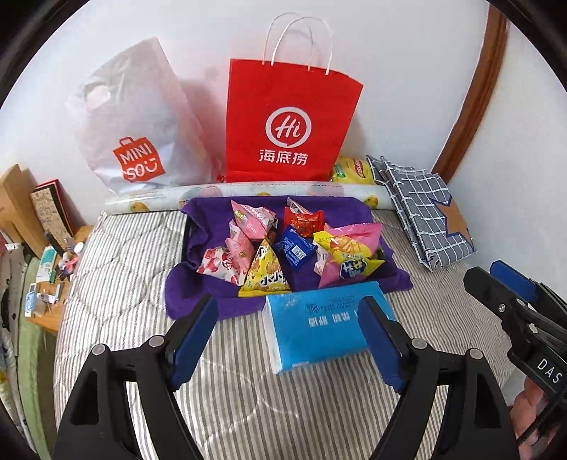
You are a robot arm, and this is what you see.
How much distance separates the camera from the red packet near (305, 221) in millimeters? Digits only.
361
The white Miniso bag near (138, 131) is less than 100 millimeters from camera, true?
nope
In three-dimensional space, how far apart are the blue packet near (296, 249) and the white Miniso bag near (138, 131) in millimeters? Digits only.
331
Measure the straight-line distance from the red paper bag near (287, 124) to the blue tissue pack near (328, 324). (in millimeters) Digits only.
333
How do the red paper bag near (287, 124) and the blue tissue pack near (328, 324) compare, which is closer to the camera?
blue tissue pack
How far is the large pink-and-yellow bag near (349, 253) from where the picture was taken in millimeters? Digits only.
283
